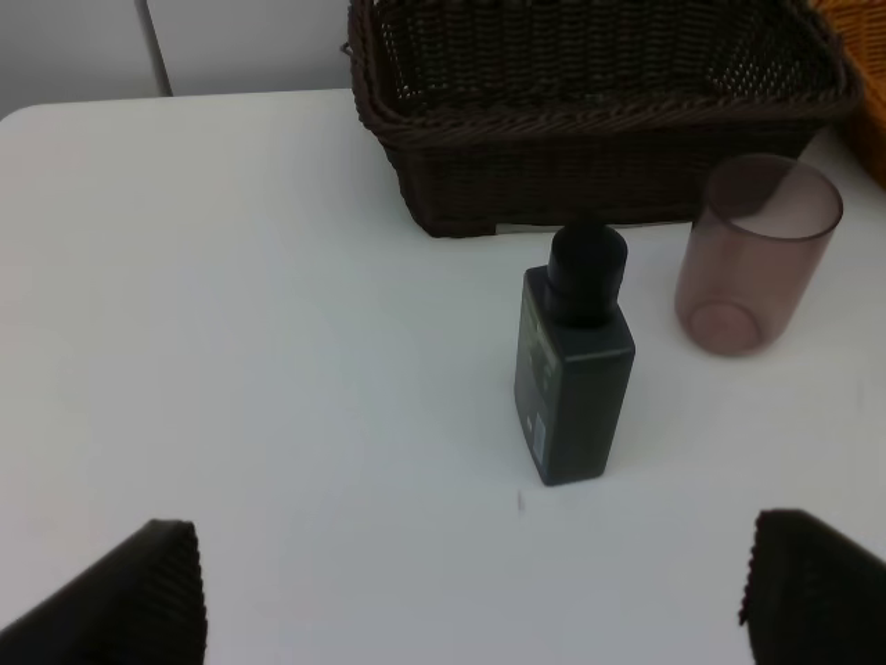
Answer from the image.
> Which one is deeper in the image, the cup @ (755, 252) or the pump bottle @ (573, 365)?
The cup, it's more distant.
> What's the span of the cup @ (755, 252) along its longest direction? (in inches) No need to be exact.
around 4 inches
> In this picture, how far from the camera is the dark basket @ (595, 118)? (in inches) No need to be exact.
Estimated at 18 inches.
